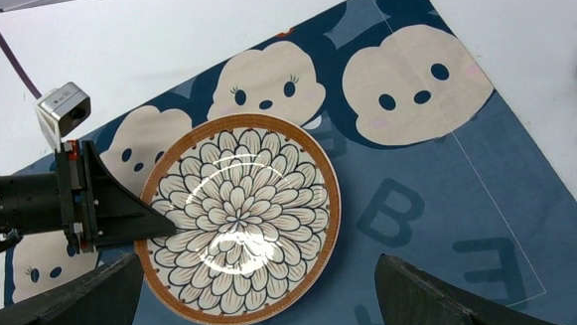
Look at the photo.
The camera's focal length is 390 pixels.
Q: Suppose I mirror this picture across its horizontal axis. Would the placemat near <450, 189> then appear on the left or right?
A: Right
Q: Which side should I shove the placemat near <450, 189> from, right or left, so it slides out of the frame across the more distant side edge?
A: Right
